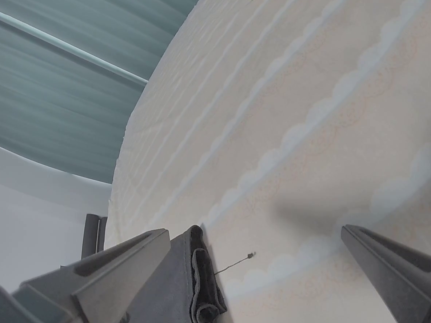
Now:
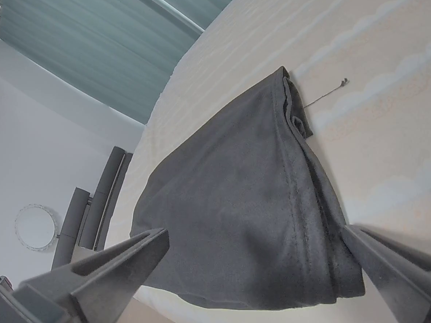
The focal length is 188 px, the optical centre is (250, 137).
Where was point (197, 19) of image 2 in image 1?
[136, 70]
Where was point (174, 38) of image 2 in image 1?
[118, 93]
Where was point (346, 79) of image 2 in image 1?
[251, 253]
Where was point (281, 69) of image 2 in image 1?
[194, 218]
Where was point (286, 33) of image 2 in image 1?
[201, 139]
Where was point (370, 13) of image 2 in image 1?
[275, 140]
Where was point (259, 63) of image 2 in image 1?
[183, 176]
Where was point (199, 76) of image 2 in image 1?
[142, 158]
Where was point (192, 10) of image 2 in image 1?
[131, 62]
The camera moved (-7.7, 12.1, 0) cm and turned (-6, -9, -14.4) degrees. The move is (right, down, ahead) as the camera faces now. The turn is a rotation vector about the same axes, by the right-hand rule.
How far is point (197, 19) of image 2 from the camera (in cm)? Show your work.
In image 1: (136, 70)
Lens distortion: too large to triangulate
Depth by eye ≈ 143.6 cm
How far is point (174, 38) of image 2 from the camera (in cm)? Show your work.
In image 1: (118, 93)
Lens distortion: too large to triangulate
Depth by eye ≈ 154.8 cm
